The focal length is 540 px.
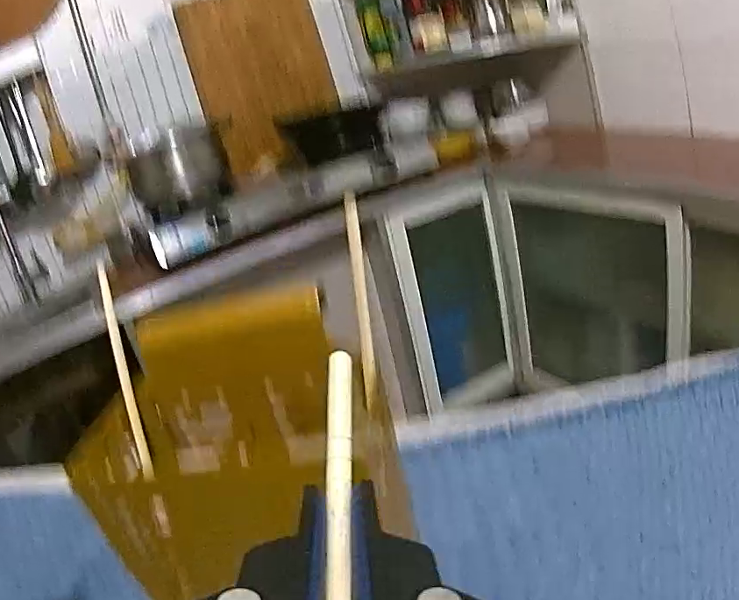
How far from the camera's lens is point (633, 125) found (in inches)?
57.79

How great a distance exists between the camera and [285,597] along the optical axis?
0.076 m

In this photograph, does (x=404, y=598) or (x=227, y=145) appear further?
(x=227, y=145)

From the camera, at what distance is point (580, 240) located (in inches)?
45.30

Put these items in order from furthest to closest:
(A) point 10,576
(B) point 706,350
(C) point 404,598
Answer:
(B) point 706,350
(A) point 10,576
(C) point 404,598

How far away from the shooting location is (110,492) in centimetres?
22.5

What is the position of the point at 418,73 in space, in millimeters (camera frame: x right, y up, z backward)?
(170, 761, -1696)

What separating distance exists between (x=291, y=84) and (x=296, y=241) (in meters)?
0.735

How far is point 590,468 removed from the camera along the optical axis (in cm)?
32.8

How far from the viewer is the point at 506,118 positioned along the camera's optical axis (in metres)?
1.591

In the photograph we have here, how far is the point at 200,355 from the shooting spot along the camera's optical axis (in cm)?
27.6

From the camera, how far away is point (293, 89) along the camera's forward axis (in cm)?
159.0

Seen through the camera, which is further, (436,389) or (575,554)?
(436,389)

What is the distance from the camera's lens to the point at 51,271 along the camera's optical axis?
1328mm

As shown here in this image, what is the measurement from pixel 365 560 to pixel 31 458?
1305 mm

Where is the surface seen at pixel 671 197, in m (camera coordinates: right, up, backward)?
(0.549, 0.198, -0.863)

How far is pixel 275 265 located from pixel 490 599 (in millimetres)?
981

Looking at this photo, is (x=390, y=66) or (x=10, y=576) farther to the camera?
(x=390, y=66)

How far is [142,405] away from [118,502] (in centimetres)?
7.1

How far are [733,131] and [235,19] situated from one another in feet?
4.774

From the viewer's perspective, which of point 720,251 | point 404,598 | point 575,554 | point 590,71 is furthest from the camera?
point 590,71

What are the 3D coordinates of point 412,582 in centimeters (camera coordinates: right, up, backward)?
(0.8, -4.8, -8.3)

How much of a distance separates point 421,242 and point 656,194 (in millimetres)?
563
